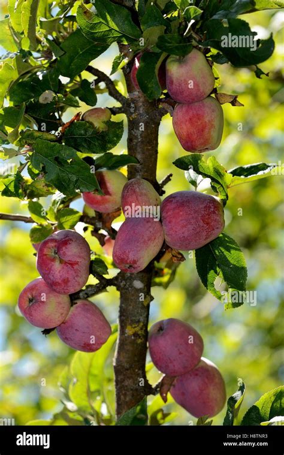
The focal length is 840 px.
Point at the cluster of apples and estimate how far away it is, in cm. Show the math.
Position in the image: (154, 218)
Edge pixels: (86, 204), (221, 230)
Apparent size = √((221 − 86)² + (230 − 204)²) = 137 px
True size ≈ 15.0 cm
Depth = focal length × true size ÷ apparent size = 840 × 15.0 ÷ 137 = 92.0 cm
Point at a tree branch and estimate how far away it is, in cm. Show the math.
Position in the image: (135, 282)
Edge pixels: (123, 413), (126, 48)
Apparent size = √((126 − 123)² + (413 − 48)²) = 365 px
True size ≈ 43.1 cm
Depth = focal length × true size ÷ apparent size = 840 × 43.1 ÷ 365 = 99.2 cm
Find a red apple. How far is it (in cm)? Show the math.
Position in the image: (64, 261)
Edge pixels: (62, 231), (66, 293)
Apparent size = √((66 − 62)² + (293 − 231)²) = 62 px
True size ≈ 6.9 cm
Depth = focal length × true size ÷ apparent size = 840 × 6.9 ÷ 62 = 93.5 cm
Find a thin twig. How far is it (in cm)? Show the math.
Position in the image: (108, 84)
Edge pixels: (88, 65), (126, 105)
Apparent size = √((126 − 88)² + (105 − 65)²) = 55 px
True size ≈ 6.5 cm
Depth = focal length × true size ÷ apparent size = 840 × 6.5 ÷ 55 = 99.3 cm
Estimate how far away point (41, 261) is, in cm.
92.7
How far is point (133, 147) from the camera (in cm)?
96.6
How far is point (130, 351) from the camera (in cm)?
99.6
